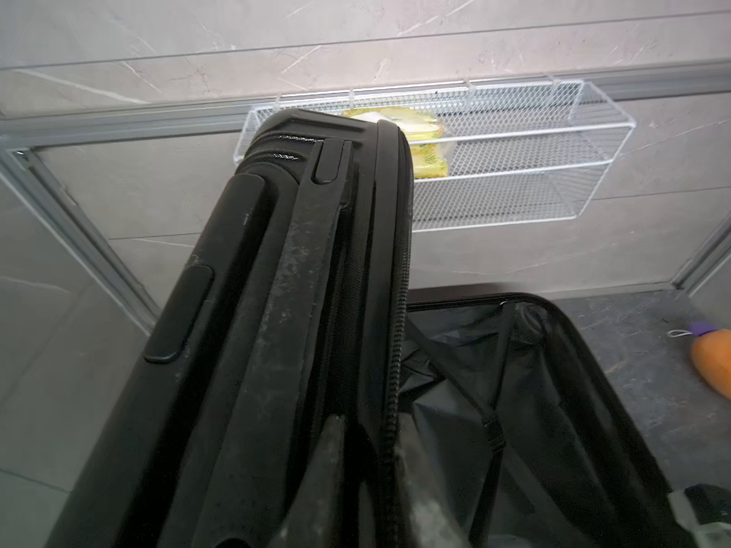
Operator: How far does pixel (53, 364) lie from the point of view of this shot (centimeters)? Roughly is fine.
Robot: 48
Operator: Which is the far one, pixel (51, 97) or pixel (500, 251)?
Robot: pixel (500, 251)
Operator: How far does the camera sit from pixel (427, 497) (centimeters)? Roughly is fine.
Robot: 6
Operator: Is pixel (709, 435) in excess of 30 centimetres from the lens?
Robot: Yes.
